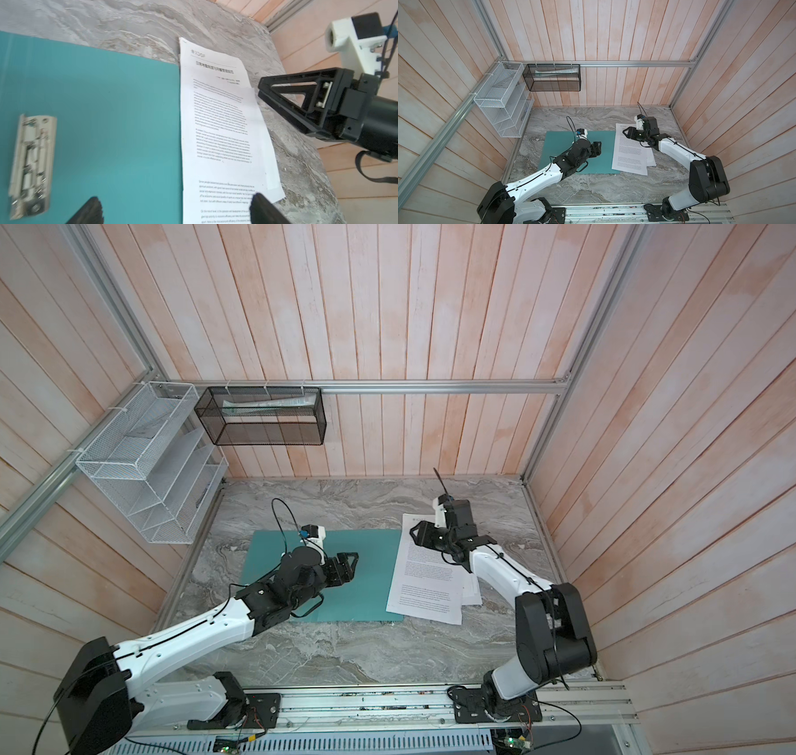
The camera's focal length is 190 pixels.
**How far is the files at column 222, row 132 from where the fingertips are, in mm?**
301mm

